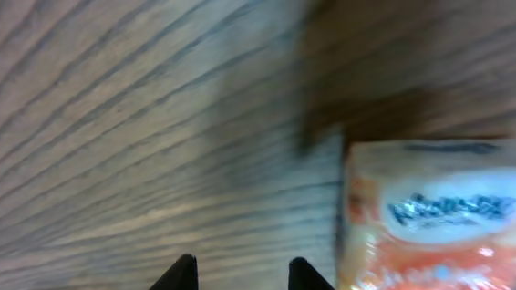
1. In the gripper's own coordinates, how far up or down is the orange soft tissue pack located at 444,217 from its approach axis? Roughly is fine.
2 centimetres up.
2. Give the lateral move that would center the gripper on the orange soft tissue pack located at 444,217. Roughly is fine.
6 centimetres right.
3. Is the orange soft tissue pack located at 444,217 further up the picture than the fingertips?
Yes.
